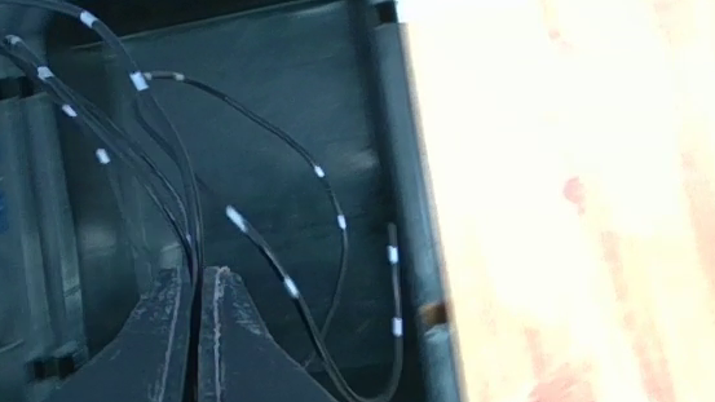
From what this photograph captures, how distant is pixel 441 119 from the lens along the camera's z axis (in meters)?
0.330

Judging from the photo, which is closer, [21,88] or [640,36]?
[21,88]

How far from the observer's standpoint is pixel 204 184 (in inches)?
12.84

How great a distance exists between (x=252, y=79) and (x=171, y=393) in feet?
0.815

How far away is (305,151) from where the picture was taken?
12.89 inches

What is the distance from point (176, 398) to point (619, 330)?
271 mm

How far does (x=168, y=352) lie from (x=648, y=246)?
0.264 metres

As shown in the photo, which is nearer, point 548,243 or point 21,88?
point 21,88

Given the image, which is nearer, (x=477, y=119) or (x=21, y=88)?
(x=21, y=88)

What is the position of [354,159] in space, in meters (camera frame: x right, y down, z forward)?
(-0.002, -0.016, 0.328)

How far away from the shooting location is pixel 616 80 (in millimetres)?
331

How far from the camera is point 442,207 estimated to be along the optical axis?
0.331 meters

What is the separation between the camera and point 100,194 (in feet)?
1.031

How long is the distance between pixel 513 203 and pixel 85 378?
0.256 meters

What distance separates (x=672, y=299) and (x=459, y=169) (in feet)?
0.295

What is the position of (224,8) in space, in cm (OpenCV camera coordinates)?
(-5.2, -7.5, 32.1)

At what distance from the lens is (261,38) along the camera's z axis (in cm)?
32.7

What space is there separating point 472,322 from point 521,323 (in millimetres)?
18

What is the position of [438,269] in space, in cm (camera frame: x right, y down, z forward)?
(2.2, 2.0, 24.9)

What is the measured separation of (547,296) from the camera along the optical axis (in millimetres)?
332

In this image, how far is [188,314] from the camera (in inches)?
4.64
